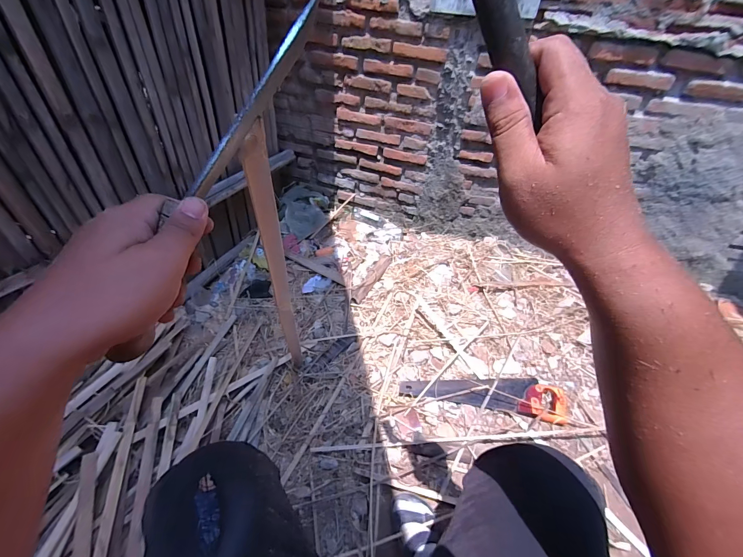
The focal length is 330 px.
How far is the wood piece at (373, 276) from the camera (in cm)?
133.8
